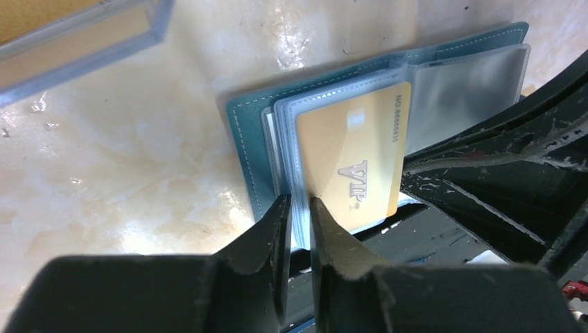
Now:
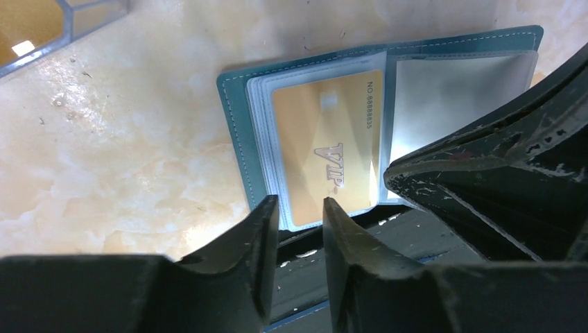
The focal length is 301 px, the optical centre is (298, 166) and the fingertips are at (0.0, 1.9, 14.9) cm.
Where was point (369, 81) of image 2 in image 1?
[397, 95]
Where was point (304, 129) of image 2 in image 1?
[329, 150]
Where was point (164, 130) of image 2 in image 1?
[175, 142]
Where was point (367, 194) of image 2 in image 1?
[386, 206]
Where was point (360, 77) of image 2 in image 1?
[388, 91]
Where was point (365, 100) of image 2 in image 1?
[393, 115]
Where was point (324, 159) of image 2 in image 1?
[348, 177]
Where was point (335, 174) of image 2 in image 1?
[357, 191]
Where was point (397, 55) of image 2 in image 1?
[417, 63]
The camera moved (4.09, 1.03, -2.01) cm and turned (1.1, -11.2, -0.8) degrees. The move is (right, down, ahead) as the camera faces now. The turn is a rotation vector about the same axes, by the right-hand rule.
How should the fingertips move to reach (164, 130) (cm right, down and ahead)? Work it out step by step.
Match in image 1: (175, 142)
Lens distortion: small
With the camera's turn undone = (175, 142) rotated by (-1.1, 11.2, 0.8) degrees = (240, 148)
Shift in x = 240 - 164 = 76 px
Pixels from centre = 240 - 298 = -58 px
Depth = (focal length · move right - pixels from centre · move ahead) / shift = (301 · 4.09 - (-58) · (-2.01)) / 76 = (1231.09 - 116.58) / 76 = 1114.51 / 76 = 14.7 cm
Right of the camera = (x - centre x) · depth / focal length = (164 - 298) · 14.7 / 301 = -6.5 cm
Down from the camera = (y - centre y) · depth / focal length = (130 - 166) · 14.7 / 301 = -1.8 cm
From the fingertips = (right, down, depth) - fingertips = (-6.5, -1.8, 14.7) - (0.0, 1.9, 14.9) = (-6.5, -3.7, -0.2) cm
Would the fingertips close on that exact spot? no
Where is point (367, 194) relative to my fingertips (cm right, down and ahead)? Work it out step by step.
Match in image 1: (386, 206)
Lens distortion: small
With the camera's turn undone = (386, 206) rotated by (-1.1, 11.2, 0.8) degrees = (454, 217)
Shift in x = 454 - 367 = 87 px
Pixels from centre = 454 - 298 = 156 px
Depth = (focal length · move right - pixels from centre · move ahead) / shift = (301 · 4.09 - 156 · (-2.01)) / 87 = (1231.09 - (-313.56)) / 87 = 1544.65 / 87 = 17.8 cm
Right of the camera = (x - centre x) · depth / focal length = (367 - 298) · 17.8 / 301 = 4.1 cm
Down from the camera = (y - centre y) · depth / focal length = (194 - 166) · 17.8 / 301 = 1.7 cm
From the fingertips = (right, down, depth) - fingertips = (4.1, 1.7, 17.8) - (0.0, 1.9, 14.9) = (4.1, -0.2, 2.9) cm
Would the fingertips close on that exact spot? no
